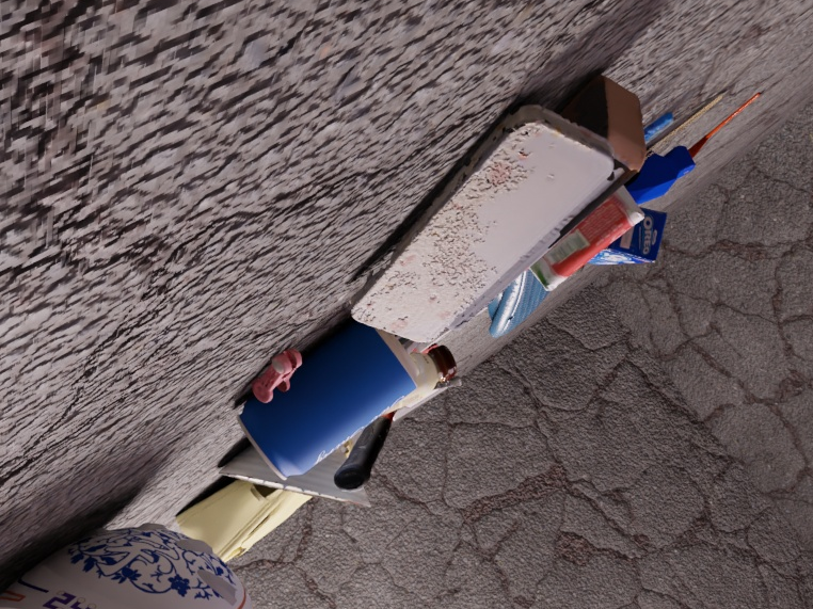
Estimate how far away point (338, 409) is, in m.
0.79
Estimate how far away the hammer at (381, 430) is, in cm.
114.0
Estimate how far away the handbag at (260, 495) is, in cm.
130.9
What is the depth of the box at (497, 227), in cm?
66.5
